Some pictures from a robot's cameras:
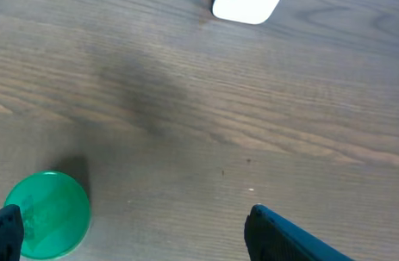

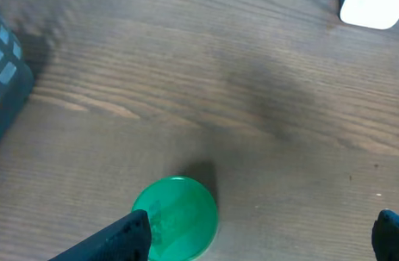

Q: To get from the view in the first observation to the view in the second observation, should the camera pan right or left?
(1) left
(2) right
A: 1
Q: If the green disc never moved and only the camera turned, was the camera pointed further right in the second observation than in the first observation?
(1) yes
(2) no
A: 2
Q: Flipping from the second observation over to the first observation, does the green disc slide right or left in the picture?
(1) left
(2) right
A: 1
